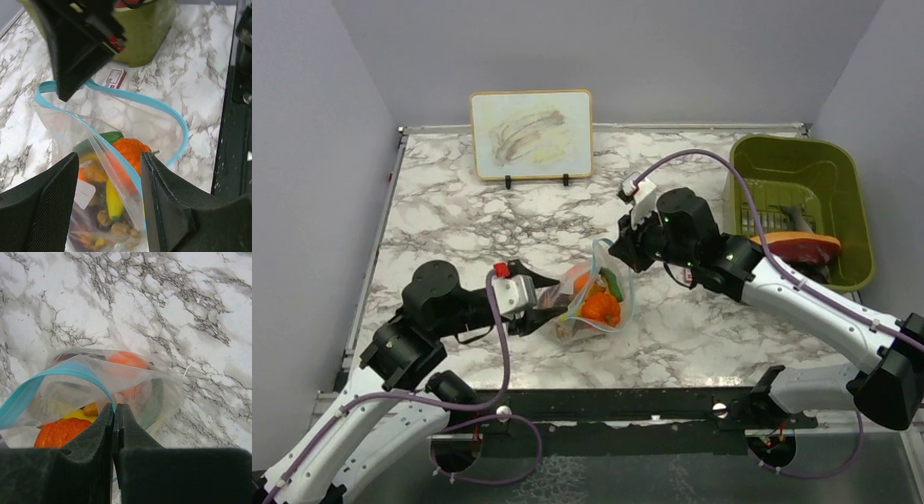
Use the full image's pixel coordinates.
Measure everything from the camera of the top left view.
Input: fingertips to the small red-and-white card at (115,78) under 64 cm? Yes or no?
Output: Yes.
